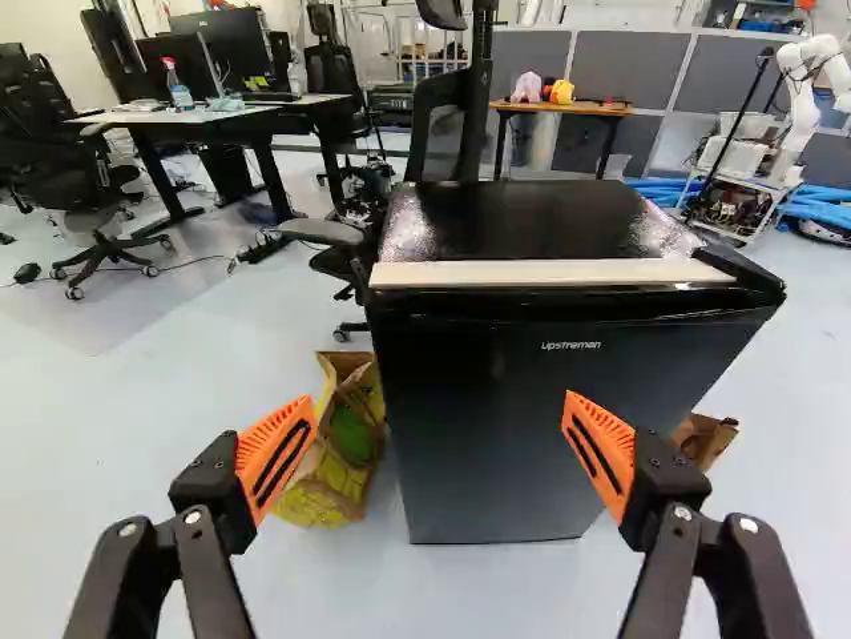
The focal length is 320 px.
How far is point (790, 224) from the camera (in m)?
2.393
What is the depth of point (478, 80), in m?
0.695
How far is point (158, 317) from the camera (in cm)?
154.8
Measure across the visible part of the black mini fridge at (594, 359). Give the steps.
Physical size ≈ 44.3 cm
Edges: (379, 364), (734, 356)
Apparent size = √((734 - 379)² + (364 - 356)²) = 355 px
